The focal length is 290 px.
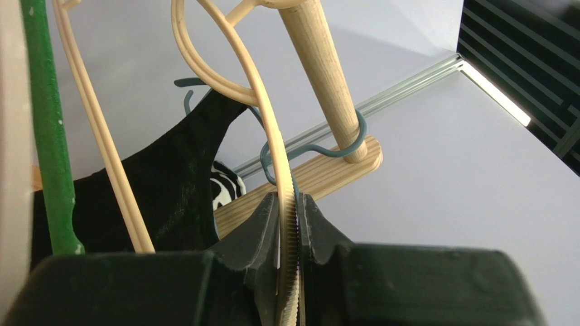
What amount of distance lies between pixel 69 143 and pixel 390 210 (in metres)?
0.685

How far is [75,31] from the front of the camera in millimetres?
425

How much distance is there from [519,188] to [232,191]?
62.5 cm

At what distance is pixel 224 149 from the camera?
2.372 ft

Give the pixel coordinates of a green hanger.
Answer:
[47, 136]

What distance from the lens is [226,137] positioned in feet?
2.286

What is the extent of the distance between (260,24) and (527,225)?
0.635 meters

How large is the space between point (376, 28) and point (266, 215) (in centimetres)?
60.1

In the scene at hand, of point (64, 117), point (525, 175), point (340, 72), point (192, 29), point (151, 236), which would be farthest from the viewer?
point (525, 175)

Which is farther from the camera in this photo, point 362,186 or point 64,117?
point 362,186

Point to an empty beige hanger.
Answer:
(272, 136)

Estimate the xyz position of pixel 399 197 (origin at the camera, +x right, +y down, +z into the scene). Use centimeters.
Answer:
(25.4, 7.9, 65.5)

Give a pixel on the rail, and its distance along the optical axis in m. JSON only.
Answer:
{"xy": [320, 74], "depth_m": 0.226}

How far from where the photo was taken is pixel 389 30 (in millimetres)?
605

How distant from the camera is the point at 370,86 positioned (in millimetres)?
720

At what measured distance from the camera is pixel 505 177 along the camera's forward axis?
612 millimetres

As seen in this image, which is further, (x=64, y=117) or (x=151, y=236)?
(x=64, y=117)

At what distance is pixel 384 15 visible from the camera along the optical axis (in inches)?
22.61

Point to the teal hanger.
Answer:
[313, 148]

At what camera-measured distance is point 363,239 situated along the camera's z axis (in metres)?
0.641

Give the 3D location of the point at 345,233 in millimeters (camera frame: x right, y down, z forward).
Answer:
(133, 160, 655)
